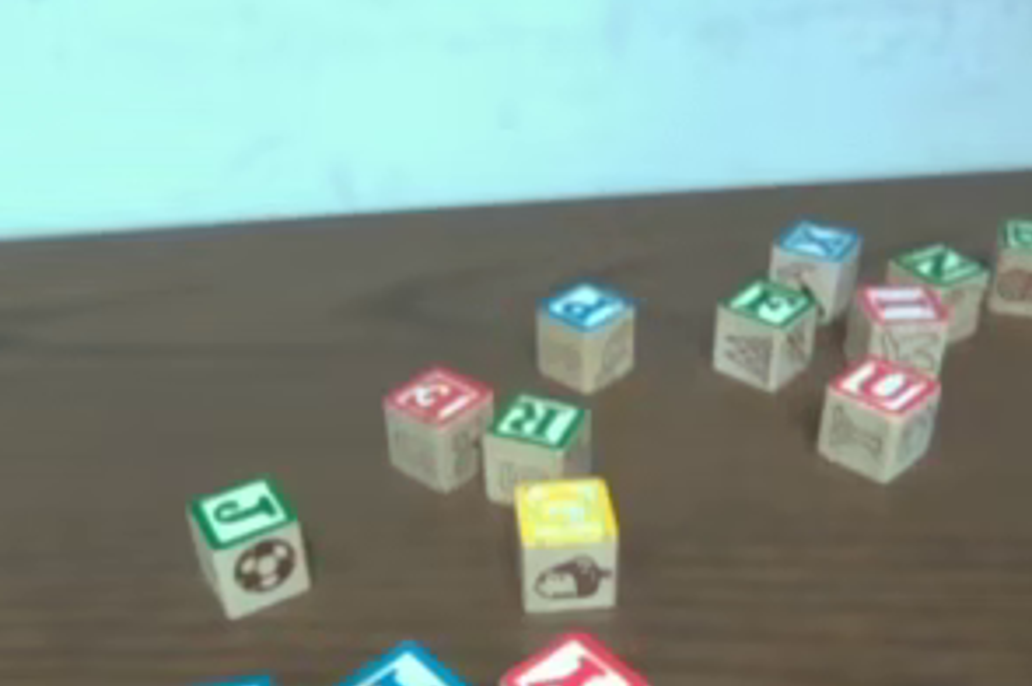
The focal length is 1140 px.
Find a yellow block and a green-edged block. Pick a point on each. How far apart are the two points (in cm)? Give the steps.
Yellow block: at (564, 516), depth ≈ 36.3 cm
Green-edged block: at (239, 512), depth ≈ 37.3 cm
Offset in the image plane ≈ 10.5 cm
Depth offset = 37.3 - 36.3 = 1.0 cm
Straight-line distance = √(offset in the image plane² + depth offset²) = √(10.5² + 1.0²) = 10.5 cm
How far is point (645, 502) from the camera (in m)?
0.411
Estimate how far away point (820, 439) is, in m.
0.420
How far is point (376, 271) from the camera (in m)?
0.561
